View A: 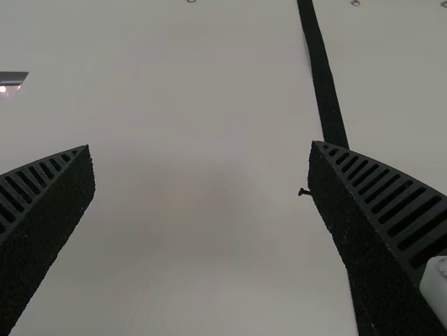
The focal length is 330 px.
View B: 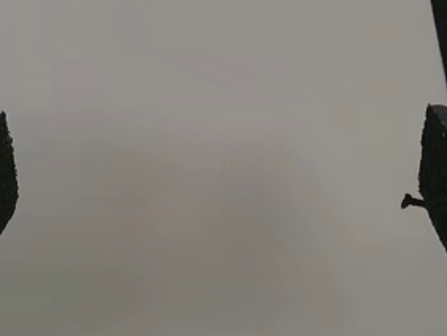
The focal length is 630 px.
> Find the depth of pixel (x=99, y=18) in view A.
about 480 millimeters
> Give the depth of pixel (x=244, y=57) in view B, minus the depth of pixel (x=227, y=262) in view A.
92 millimeters
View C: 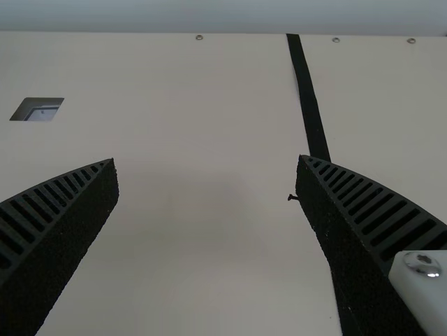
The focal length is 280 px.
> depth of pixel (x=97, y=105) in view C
about 406 millimeters
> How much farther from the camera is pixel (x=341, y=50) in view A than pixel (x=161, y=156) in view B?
103 millimeters
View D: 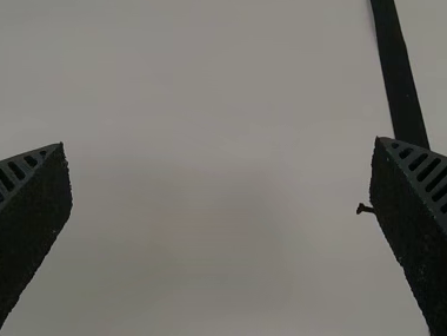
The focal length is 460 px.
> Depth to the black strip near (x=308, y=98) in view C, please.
about 408 millimeters
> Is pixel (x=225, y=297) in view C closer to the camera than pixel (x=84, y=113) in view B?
yes
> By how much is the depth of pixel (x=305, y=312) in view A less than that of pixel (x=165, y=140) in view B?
83 millimeters
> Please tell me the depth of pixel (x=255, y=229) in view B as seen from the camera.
about 302 millimeters
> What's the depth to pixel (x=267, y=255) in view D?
about 290 millimeters
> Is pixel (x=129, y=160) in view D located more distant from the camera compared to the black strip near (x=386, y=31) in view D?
no
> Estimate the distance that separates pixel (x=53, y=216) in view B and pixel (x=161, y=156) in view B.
about 61 millimeters
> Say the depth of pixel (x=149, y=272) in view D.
about 288 millimeters
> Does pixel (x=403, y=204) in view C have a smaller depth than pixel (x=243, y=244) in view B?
yes
